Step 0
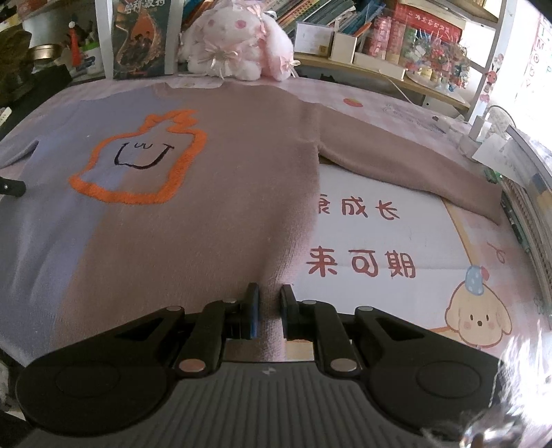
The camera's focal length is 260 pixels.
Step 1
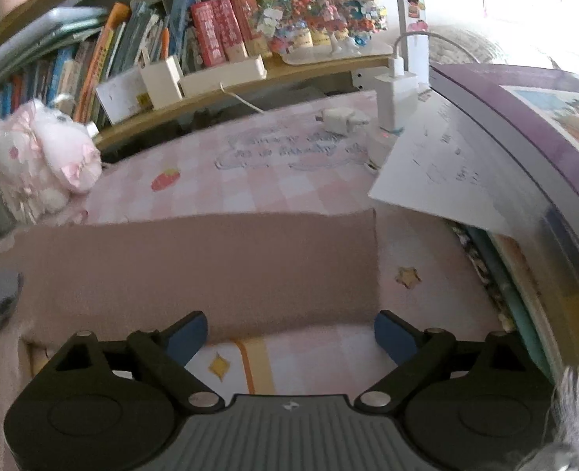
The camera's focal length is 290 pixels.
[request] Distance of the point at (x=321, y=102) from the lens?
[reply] 0.368 m
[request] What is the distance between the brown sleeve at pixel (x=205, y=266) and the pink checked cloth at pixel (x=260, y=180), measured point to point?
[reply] 0.104 m
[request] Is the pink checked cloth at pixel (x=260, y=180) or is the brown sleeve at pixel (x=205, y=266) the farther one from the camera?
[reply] the pink checked cloth
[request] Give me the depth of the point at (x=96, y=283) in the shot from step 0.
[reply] 0.157 m
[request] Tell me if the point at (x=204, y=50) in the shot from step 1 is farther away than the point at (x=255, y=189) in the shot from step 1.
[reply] yes
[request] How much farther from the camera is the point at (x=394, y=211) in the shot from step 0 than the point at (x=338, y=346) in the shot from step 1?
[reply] 0.088 m
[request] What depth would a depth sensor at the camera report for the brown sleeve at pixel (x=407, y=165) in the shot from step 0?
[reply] 0.287 m
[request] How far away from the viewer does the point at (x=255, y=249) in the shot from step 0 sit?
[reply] 0.185 m
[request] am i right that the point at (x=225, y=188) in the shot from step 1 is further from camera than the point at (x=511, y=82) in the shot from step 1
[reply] yes
